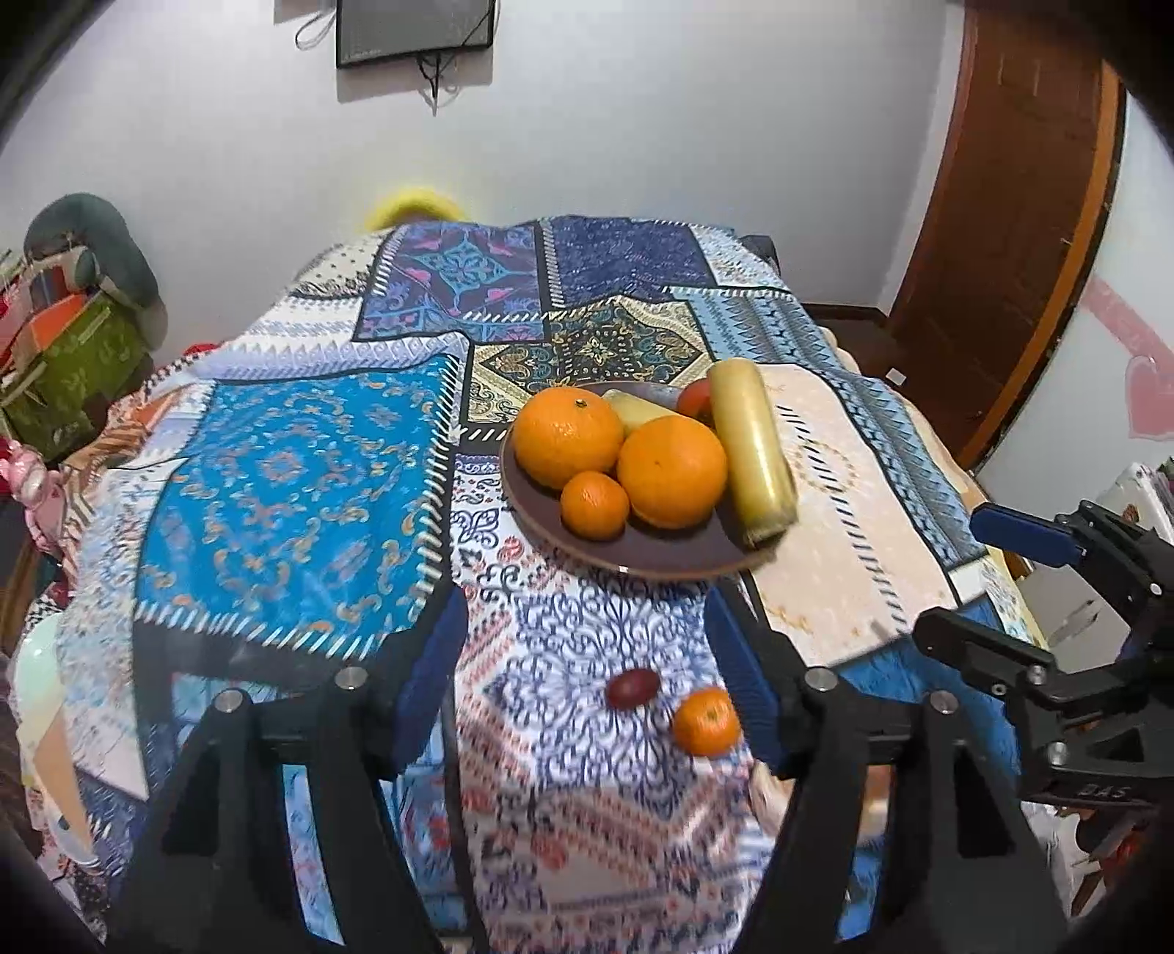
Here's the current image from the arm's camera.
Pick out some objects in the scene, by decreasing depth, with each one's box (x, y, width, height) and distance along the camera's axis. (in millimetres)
1. red fruit: [676, 378, 36, 45], 305 mm
2. large orange fruit: [512, 387, 112, 103], 251 mm
3. brown plate: [500, 381, 273, 200], 249 mm
4. large orange fruit: [617, 415, 111, 115], 235 mm
5. large orange fruit: [561, 471, 69, 70], 234 mm
6. yellow cylindrical package: [708, 357, 90, 188], 230 mm
7. dark red date fruit: [605, 668, 56, 42], 191 mm
8. large orange fruit: [671, 687, 70, 70], 172 mm

